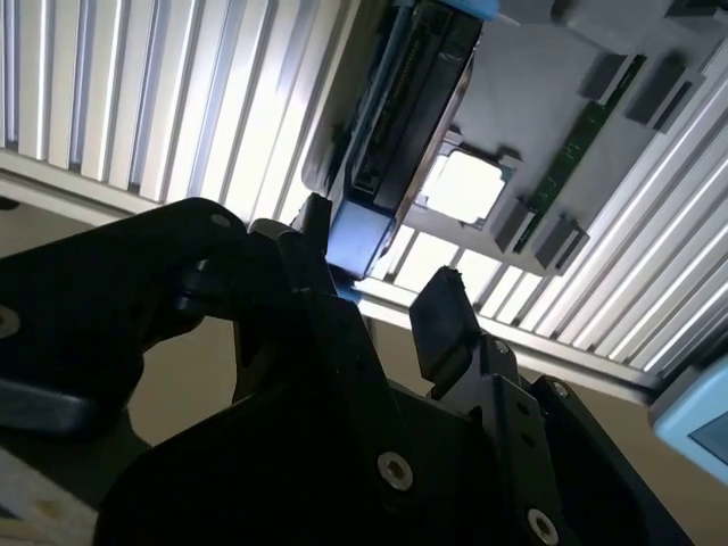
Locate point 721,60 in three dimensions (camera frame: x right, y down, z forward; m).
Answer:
(0.220, -0.128, 0.272)

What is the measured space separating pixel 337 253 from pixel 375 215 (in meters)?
0.02

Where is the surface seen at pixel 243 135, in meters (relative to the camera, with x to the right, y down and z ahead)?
(-0.079, -0.090, 0.300)

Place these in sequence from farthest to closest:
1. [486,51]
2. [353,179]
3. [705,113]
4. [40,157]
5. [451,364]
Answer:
1. [40,157]
2. [705,113]
3. [486,51]
4. [353,179]
5. [451,364]

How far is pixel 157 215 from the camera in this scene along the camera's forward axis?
0.10 meters

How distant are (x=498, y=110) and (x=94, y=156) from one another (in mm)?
273

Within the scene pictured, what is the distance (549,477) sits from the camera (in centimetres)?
7.8

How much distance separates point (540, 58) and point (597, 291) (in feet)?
0.63

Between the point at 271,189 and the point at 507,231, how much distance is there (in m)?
0.17

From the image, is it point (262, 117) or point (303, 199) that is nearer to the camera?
point (262, 117)

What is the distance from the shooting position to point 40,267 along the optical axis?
7.4 centimetres

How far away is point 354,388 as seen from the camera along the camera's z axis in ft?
0.25

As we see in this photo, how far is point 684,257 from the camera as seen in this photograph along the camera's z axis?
34.6 centimetres

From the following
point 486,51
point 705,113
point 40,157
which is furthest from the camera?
point 40,157

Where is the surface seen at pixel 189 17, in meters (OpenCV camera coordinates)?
(-0.102, -0.150, 0.264)

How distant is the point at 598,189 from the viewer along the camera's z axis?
0.31m

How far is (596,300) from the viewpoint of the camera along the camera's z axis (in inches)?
14.47

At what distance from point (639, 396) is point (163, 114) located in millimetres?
471

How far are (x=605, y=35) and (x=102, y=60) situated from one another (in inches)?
11.01

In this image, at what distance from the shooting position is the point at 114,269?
0.08m

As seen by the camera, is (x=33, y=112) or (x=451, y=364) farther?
(x=33, y=112)

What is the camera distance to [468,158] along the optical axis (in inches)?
11.34

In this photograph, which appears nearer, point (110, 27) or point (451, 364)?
point (451, 364)
